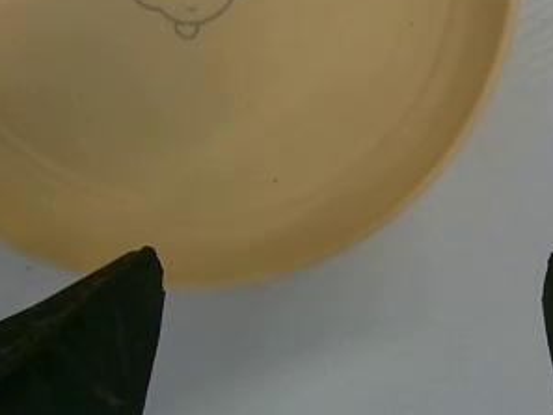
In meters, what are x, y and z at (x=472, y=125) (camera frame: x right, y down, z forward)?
(0.059, -0.025, 0.214)

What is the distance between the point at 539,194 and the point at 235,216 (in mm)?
104

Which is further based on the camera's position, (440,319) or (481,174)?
(440,319)

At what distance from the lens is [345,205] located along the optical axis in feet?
0.774

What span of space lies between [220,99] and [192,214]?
0.128ft

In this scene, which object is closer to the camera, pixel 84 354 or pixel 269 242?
pixel 84 354

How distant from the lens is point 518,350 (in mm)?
267

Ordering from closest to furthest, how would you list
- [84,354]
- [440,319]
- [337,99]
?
[84,354]
[337,99]
[440,319]

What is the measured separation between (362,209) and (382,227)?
22 mm

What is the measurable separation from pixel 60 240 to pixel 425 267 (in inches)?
4.76

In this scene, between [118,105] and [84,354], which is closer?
[84,354]

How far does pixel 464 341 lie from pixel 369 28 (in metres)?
0.121

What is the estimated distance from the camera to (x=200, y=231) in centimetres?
24.5

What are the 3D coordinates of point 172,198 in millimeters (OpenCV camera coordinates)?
(-33, -3, 245)

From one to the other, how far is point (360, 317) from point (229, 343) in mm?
48

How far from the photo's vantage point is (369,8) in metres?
0.222

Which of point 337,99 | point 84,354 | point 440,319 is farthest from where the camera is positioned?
point 440,319

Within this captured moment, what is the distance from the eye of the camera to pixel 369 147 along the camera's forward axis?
234mm

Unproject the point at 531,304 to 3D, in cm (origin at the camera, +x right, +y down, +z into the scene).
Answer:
(9.4, 3.6, 25.9)

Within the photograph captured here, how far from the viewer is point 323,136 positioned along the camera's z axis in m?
0.236

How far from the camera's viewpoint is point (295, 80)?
0.232 metres

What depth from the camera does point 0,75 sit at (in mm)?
236

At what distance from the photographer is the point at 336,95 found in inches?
9.12
